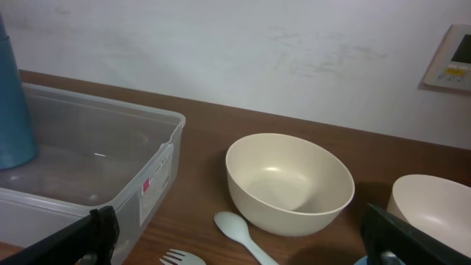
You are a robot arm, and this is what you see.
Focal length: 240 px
- Lateral offset, tool tip to the spoon?
- It comes to 3 mm to the left.
- How far forward of the tool tip is the spoon, along the tool axis?
- 147 mm.
- Which direction and how far sideways to align the fingertips with the container at (105,163)?
- Just about 202 mm to the left.
- Left of the end effector or right of it, where's the cream bowl at (291,185)?
- Right, judging by the image.
- Looking through the wrist camera, do I go up or down to face the spoon head-on?
- Go down to aim at the spoon.
- Robot, how far forward along the tool axis is the container at (105,163) from your fingertips?
- 245 mm in the pointing direction.
